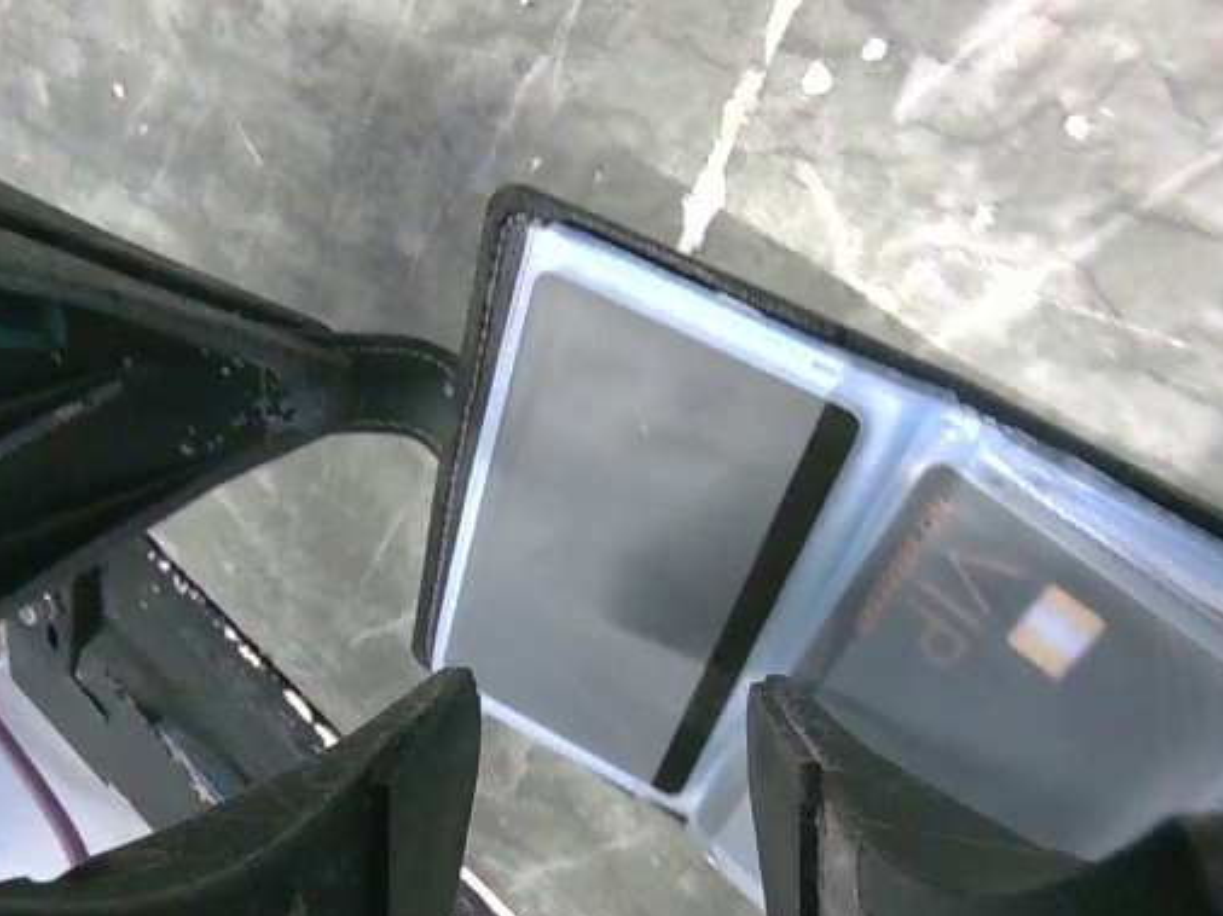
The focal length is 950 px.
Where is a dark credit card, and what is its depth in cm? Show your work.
Position in the image: (1021, 675)
Endpoints: (862, 577), (1218, 782)
Size in pixels = √((1218 − 862)² + (782 − 577)²) = 411 px
Real size ≈ 5.4 cm
Distance from the camera = focal length × real size / size in pixels = 950 × 5.4 / 411 = 12.5 cm
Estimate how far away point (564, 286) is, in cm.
14.4
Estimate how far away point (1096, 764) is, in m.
0.132
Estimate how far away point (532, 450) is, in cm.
15.9
